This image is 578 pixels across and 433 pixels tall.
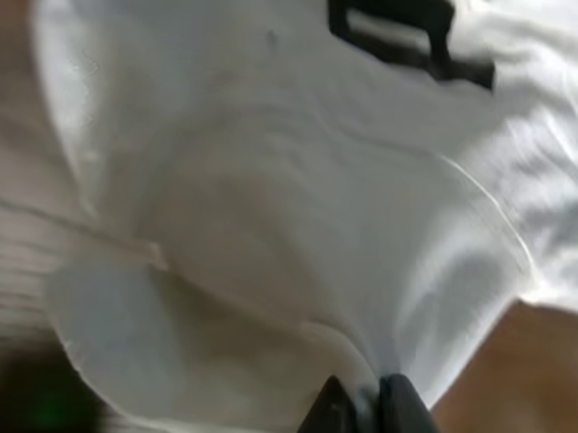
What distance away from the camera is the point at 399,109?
248mm

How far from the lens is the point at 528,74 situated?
258mm

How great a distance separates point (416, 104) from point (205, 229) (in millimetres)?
118

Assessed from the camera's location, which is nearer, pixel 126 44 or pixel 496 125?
pixel 126 44

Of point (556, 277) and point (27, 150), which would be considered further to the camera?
point (556, 277)

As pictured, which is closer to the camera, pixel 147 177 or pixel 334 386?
pixel 334 386

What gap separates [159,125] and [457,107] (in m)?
0.144

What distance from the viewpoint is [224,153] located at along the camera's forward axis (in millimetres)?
231

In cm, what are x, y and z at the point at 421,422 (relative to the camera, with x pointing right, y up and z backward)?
(1.9, -2.9, -6.9)

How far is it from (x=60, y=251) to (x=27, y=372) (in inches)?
2.28

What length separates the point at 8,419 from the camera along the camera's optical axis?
245 millimetres

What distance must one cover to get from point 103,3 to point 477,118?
179mm

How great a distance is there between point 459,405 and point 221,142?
8.97 inches

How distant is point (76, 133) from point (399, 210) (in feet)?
0.481

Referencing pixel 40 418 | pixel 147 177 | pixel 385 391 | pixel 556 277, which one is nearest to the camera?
pixel 385 391

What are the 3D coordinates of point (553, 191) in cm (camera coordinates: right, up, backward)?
(15.7, 1.5, -28.3)

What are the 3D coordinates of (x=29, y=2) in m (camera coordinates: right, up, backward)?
(-0.092, 0.077, -0.199)

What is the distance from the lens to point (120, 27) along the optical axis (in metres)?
0.208

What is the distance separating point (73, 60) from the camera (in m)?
0.208

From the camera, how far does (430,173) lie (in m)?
0.260

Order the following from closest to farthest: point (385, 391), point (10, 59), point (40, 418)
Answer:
point (385, 391) < point (10, 59) < point (40, 418)

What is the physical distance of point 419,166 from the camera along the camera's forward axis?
0.845 feet

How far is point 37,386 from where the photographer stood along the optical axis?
244 millimetres
